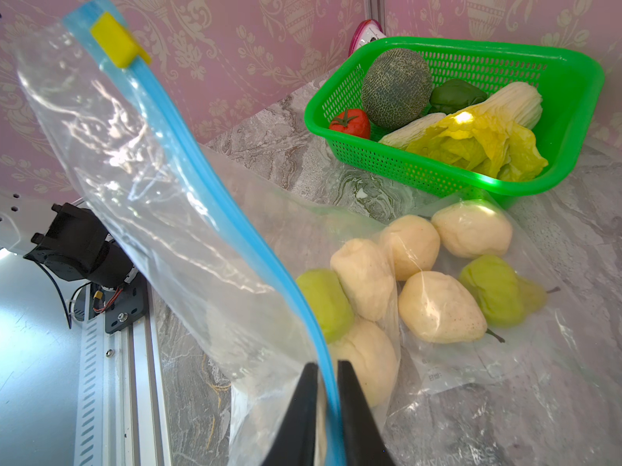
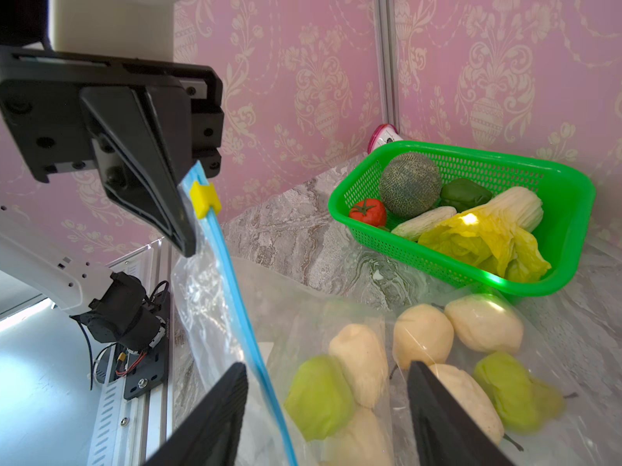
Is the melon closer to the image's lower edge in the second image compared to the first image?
yes

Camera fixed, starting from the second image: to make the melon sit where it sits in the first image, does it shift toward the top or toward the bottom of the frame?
toward the top

